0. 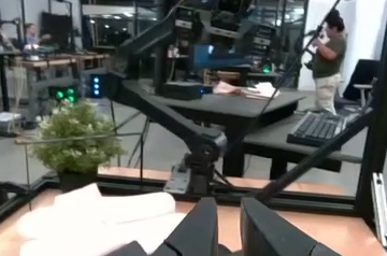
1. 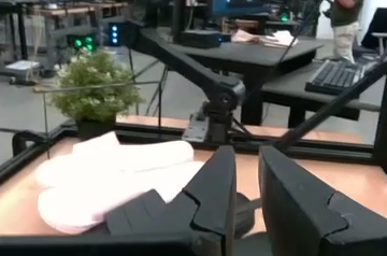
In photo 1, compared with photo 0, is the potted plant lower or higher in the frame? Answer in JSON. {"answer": "higher"}
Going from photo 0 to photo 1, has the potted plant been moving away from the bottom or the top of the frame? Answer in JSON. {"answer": "the bottom"}
